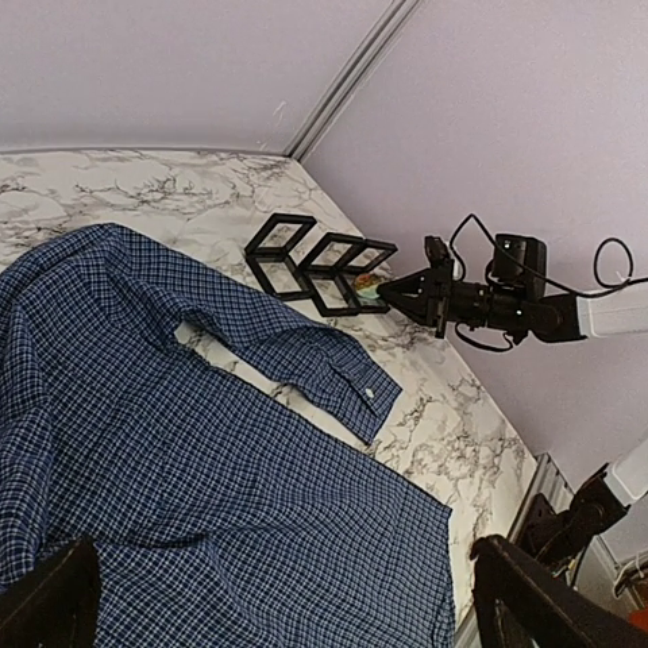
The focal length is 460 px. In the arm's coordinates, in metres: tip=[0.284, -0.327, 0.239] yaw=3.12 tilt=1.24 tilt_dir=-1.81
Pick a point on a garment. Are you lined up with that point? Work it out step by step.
Garment: at (189, 505)
Going straight down, the gripper lands at: (100, 623)
Error right in the picture ≈ 0.054 m
Error up in the picture ≈ 0.099 m
Picture right, in the arm's axes = (cos(yaw), sin(yaw)) = (cos(3.12), sin(3.12)) = (-1.000, 0.022)
Picture up, in the arm's axes = (-sin(yaw), cos(yaw)) = (-0.022, -1.000)
Move = error right × picture right + error up × picture up = 0.054 × (-1.000, 0.022) + 0.099 × (-0.022, -1.000) = (-0.056, -0.098) m
New position = tip + move = (0.284, -0.327) + (-0.056, -0.098) = (0.228, -0.425) m
Length of the move = √((-0.056)² + (-0.098)²) = 0.113 m
Lined up (within 0.02 m)? 0.113 ≥ 0.02, so no
